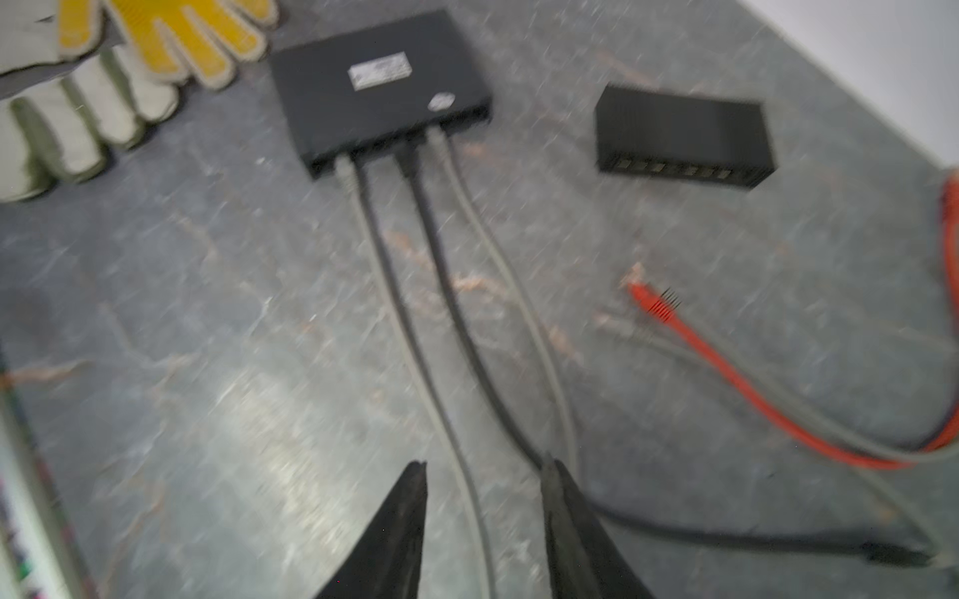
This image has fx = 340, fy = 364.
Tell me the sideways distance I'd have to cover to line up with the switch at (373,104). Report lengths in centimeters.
Left by 8.4cm.

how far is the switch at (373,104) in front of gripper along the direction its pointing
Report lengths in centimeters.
23.9cm.

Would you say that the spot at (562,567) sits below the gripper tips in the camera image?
Yes.

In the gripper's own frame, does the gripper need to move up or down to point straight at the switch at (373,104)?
Up.

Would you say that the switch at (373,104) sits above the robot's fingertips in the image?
Yes.

